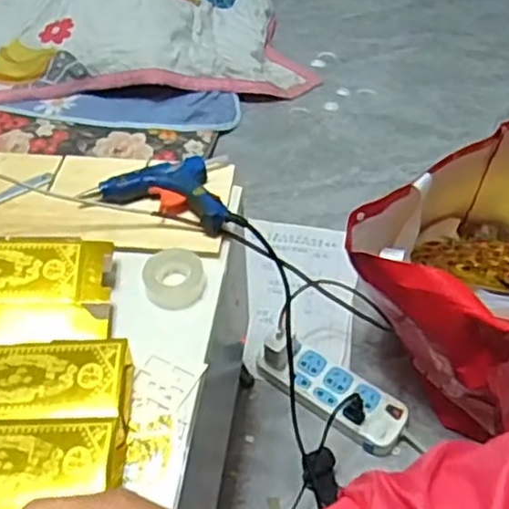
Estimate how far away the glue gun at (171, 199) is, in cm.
69.1
